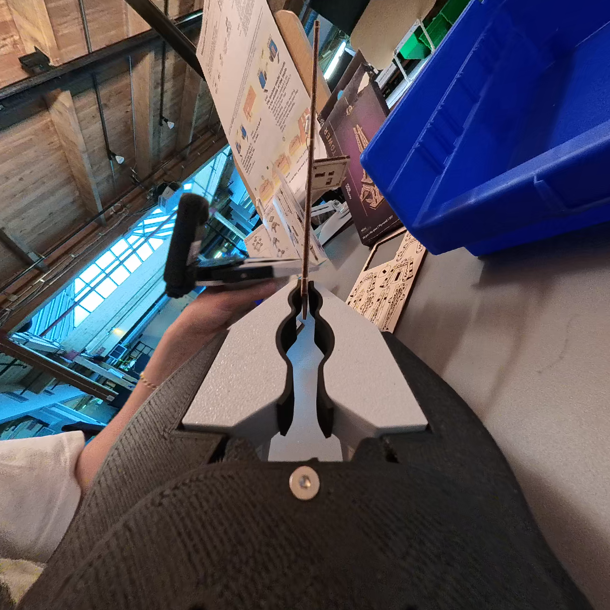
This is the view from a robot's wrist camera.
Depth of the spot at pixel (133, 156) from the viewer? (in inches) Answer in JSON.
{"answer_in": 173}
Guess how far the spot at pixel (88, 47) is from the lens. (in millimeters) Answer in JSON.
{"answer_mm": 2665}
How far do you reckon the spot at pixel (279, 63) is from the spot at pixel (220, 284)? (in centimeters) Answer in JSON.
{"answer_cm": 36}
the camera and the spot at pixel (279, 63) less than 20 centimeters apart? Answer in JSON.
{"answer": false}
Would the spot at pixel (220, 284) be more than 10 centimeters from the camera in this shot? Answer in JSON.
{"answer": true}
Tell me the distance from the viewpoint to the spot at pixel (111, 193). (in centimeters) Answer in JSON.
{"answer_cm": 448}
